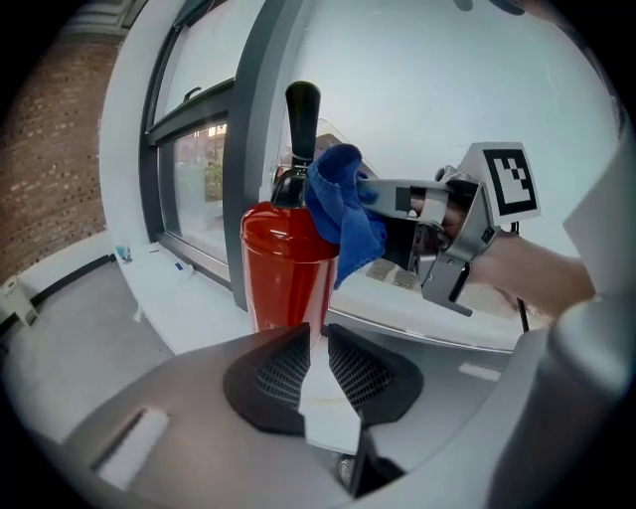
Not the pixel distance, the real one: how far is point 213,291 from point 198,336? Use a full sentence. The straight-line distance between point 213,291 and point 198,336 is 19.9 cm.
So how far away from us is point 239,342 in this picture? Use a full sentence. From the viewpoint of this photo, point 239,342 is 7.3 cm away.
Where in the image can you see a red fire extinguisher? 287,274
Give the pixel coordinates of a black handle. 301,115
